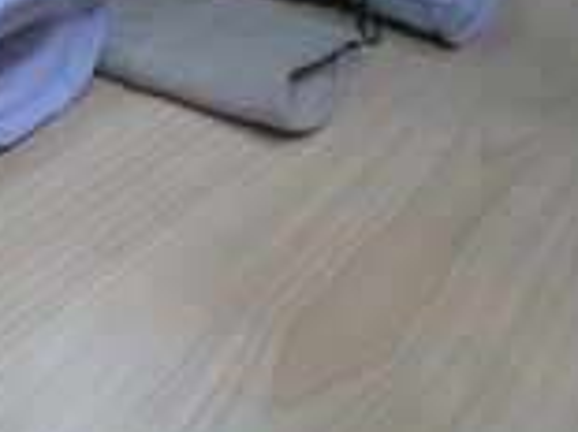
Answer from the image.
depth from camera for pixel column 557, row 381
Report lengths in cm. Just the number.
19.3
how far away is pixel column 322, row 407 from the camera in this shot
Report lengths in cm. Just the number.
17.6
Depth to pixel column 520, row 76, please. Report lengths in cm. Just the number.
32.7
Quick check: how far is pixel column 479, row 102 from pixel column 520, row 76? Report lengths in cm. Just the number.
3.3
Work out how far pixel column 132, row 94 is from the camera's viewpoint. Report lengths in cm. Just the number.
27.6
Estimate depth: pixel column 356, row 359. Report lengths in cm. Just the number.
18.9
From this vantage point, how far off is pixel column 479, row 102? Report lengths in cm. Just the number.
30.4
